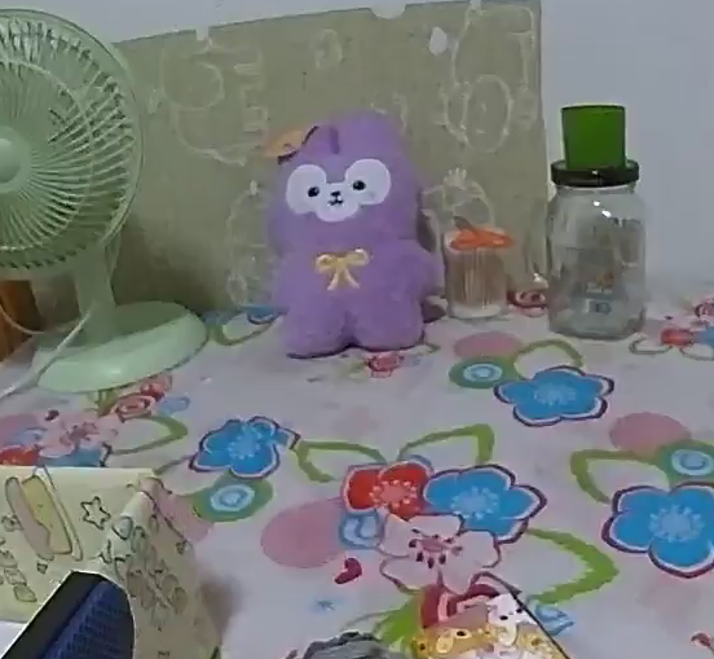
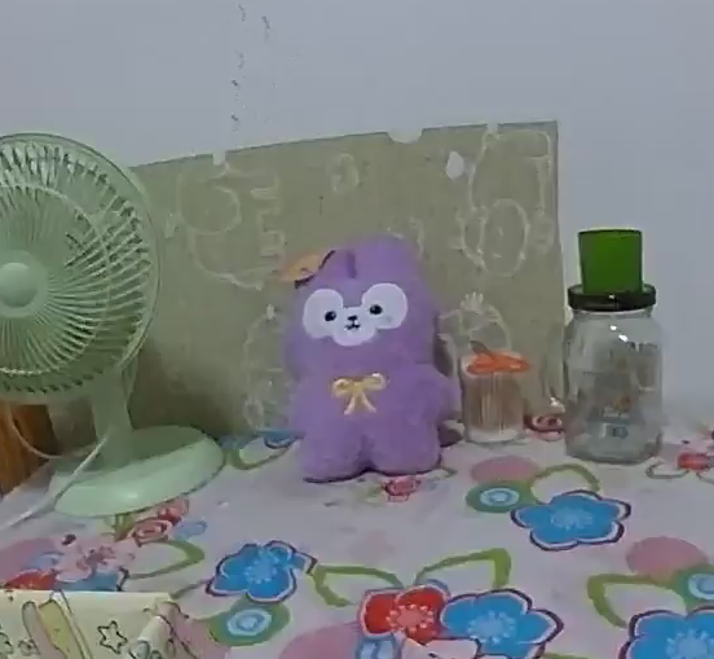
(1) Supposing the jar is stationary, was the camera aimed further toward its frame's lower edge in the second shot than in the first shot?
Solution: no
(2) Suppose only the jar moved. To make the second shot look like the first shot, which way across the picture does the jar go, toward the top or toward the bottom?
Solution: toward the top
